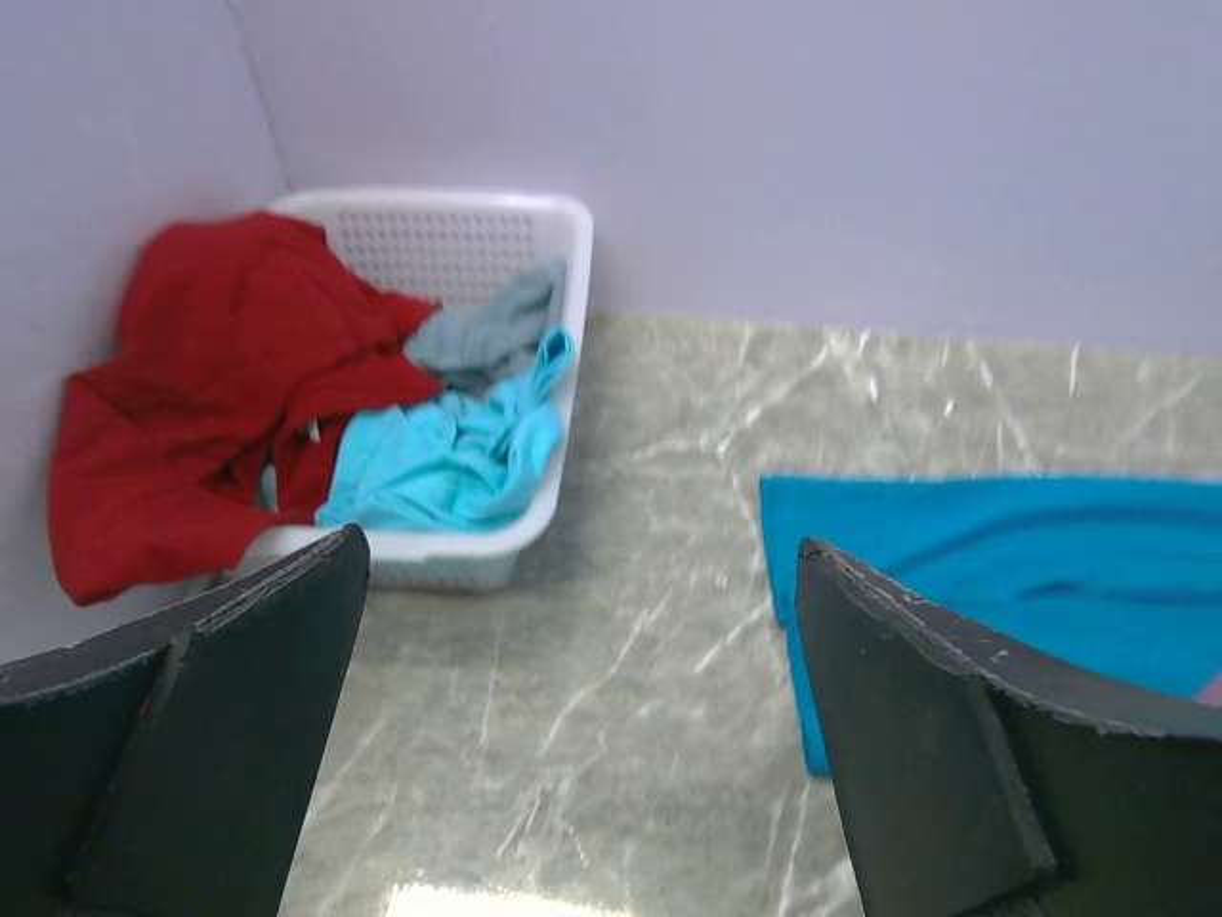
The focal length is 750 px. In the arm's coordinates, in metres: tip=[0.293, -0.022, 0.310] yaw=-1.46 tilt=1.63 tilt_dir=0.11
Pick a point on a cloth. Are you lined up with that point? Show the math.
Cloth: pixel (256, 344)
Where the gripper would land if it went straight down: (584, 909)
Gap right in the image ≈ -0.213 m
Gap up in the image ≈ 0.276 m
Image right, in the arm's axes = (cos(yaw), sin(yaw)) = (cos(-1.46), sin(-1.46)) = (0.111, -0.994)
Image up, in the arm's axes = (-sin(yaw), cos(yaw)) = (0.994, 0.111)
Move = gap right * image right + gap up * image up = -0.213 * (0.111, -0.994) + 0.276 * (0.994, 0.111) = (0.251, 0.242) m
Target = tip + move = (0.293, -0.022) + (0.251, 0.242) = (0.544, 0.220) m
Length of the move = sqrt(0.251^2 + 0.242^2) = 0.349 m
Lined up (within 0.02 m)? 0.349 >= 0.02, so no
